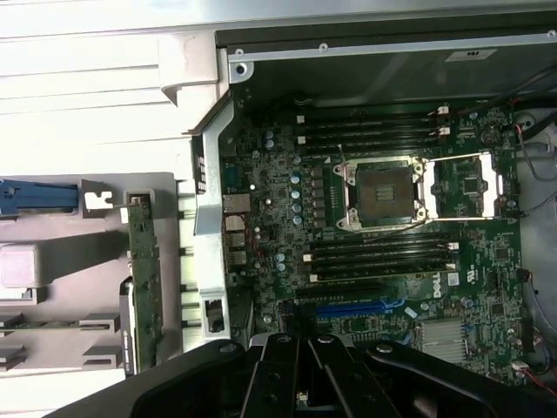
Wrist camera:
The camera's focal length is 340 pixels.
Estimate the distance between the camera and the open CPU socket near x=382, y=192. 35.1 cm.
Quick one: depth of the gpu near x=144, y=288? 30.7 cm.
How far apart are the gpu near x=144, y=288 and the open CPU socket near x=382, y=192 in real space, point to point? 24.8 cm.
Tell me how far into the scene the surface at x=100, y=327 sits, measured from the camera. 34.1 cm.
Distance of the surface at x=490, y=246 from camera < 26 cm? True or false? False.
